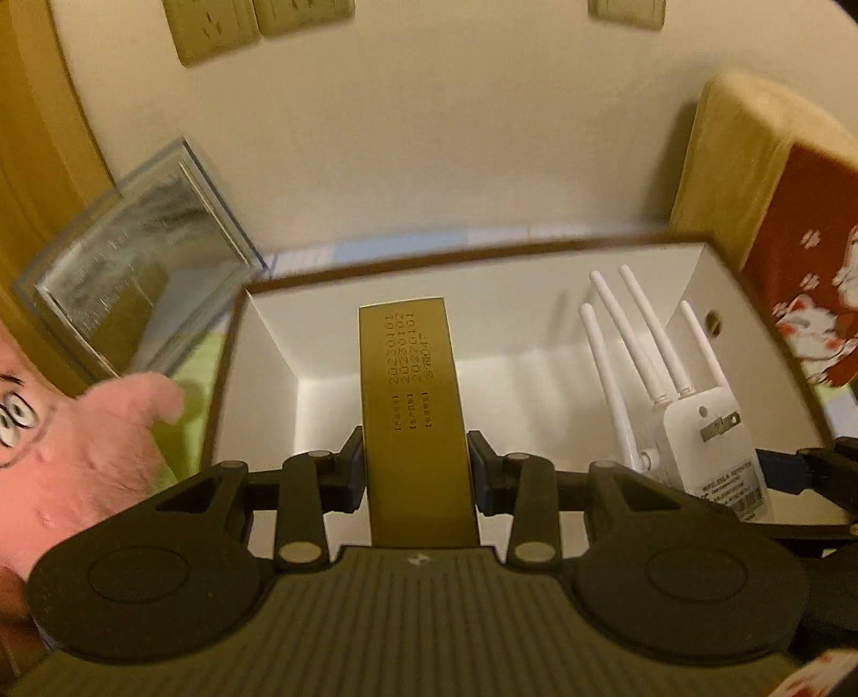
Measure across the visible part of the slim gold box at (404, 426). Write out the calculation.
Real size ≈ 3.2 cm
Opposite edges: (363, 431), (462, 421)
Apparent size = √((462 - 363)² + (431 - 421)²) = 100 px
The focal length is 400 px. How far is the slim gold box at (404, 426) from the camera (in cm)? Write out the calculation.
Depth = focal length × real size / apparent size = 400 × 3.2 / 100 = 12.8 cm
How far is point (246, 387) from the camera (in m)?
0.225
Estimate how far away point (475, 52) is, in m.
0.285
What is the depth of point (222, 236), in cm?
36.3
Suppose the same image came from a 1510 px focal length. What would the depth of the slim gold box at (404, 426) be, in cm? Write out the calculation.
Depth = focal length × real size / apparent size = 1510 × 3.2 / 100 = 48.3 cm
